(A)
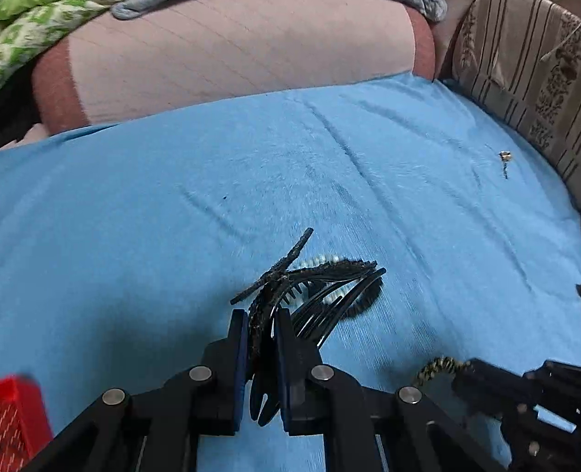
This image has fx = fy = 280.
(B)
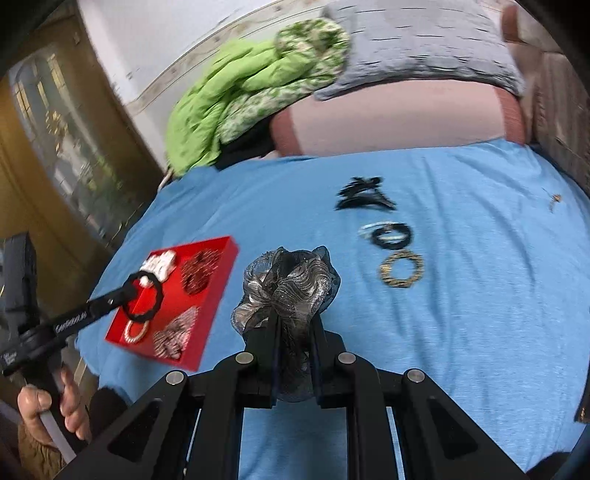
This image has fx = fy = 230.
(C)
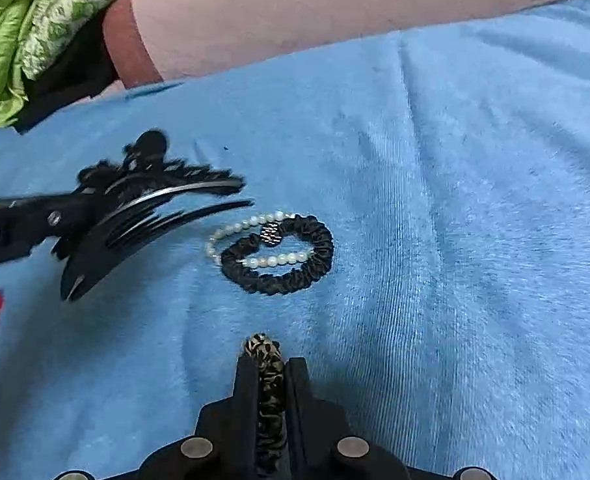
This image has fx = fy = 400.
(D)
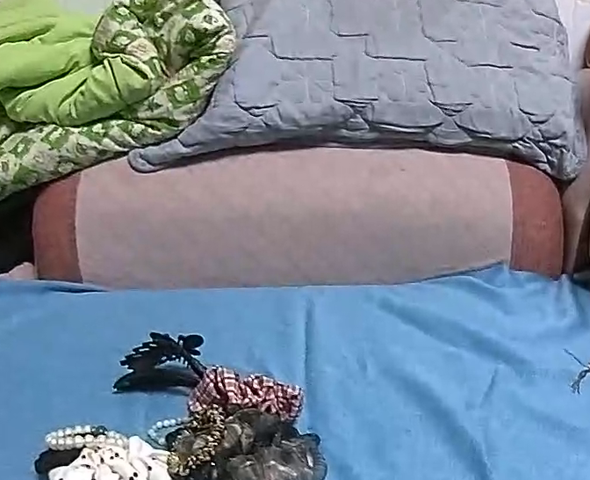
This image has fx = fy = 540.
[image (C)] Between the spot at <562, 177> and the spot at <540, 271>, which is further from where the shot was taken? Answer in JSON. {"estimate": "spot at <562, 177>"}
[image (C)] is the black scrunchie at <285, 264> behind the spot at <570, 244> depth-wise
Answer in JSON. {"estimate": true}
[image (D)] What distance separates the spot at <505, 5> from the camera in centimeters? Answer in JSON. {"estimate_cm": 78.7}
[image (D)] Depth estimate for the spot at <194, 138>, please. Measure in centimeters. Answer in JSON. {"estimate_cm": 73.3}
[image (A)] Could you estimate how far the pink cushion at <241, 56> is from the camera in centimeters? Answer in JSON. {"estimate_cm": 36.9}
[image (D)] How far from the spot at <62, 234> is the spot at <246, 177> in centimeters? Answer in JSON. {"estimate_cm": 28.0}
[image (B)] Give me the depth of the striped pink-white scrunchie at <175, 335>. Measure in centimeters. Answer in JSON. {"estimate_cm": 26.4}
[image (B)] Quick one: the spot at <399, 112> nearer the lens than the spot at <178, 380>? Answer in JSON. {"estimate": false}
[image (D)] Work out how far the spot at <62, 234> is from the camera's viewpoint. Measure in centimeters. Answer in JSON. {"estimate_cm": 74.6}
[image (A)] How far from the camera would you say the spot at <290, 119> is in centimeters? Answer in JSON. {"estimate_cm": 35.4}
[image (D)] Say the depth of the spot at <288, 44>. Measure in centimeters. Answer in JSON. {"estimate_cm": 75.3}
